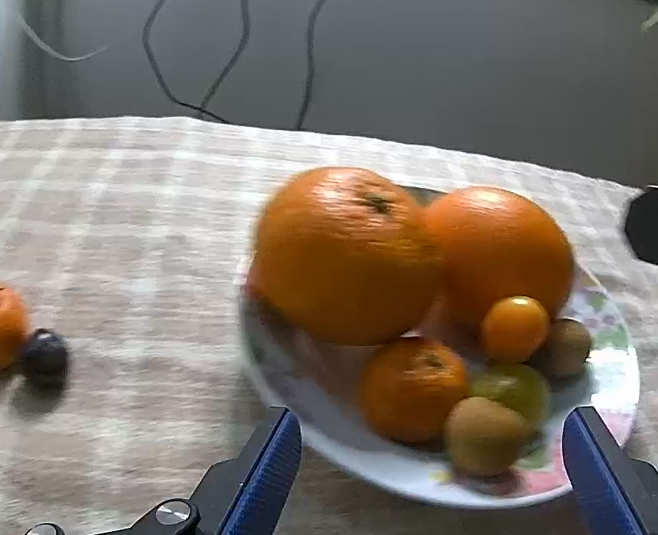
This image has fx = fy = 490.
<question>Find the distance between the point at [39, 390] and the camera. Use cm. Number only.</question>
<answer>17.2</answer>
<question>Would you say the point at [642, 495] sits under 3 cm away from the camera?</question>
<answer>No</answer>
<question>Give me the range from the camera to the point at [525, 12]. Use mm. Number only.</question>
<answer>542</answer>
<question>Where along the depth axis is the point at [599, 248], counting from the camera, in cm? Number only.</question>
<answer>30.9</answer>
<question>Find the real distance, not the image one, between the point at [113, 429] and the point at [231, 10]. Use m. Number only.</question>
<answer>0.496</answer>
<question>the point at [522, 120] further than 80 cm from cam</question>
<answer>No</answer>
